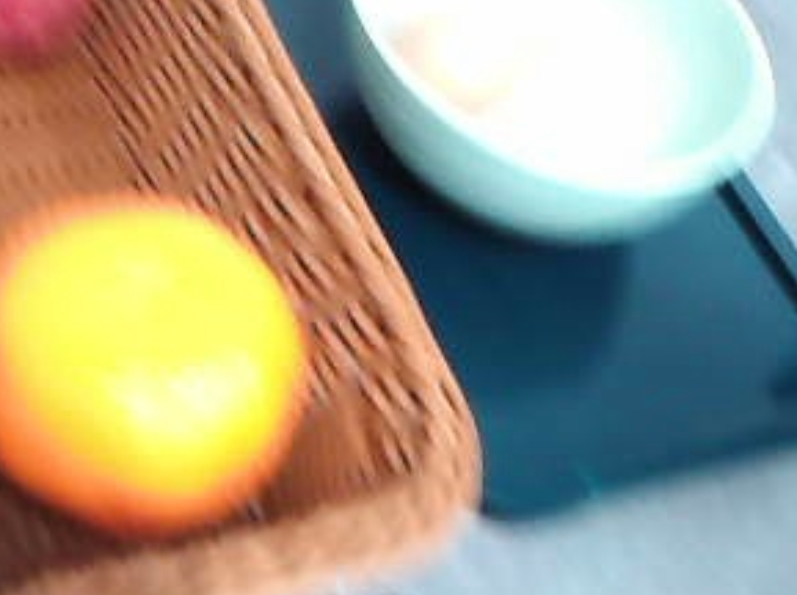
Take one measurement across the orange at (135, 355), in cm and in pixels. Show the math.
True size ≈ 7.3 cm
Opposite edges: (61, 504), (205, 216)
Size in pixels = √((205 − 61)² + (504 − 216)²) = 322 px
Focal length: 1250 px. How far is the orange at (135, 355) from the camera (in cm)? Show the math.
Depth = focal length × true size / size in pixels = 1250 × 7.3 / 322 = 28.3 cm
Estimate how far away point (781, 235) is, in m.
0.446
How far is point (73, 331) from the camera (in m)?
0.262
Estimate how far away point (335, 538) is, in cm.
25.7
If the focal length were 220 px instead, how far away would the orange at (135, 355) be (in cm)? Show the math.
Depth = focal length × true size / size in pixels = 220 × 7.3 / 322 = 5.0 cm
